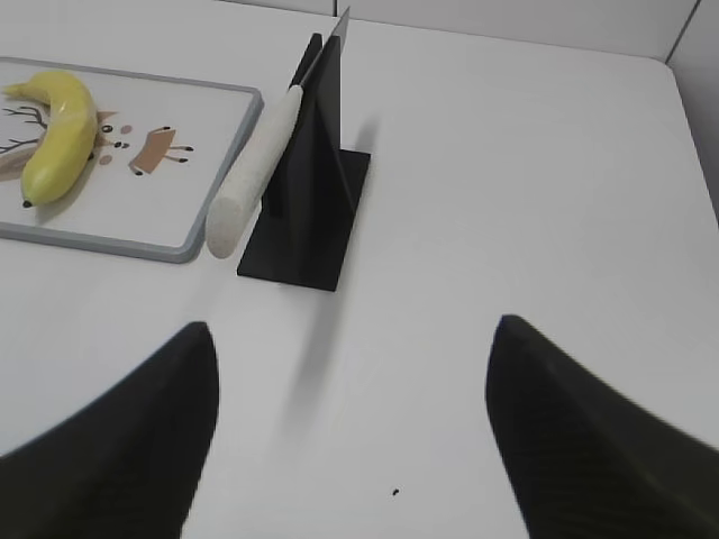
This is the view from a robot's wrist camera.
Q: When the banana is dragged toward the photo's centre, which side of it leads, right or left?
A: right
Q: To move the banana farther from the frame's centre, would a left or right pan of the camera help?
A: right
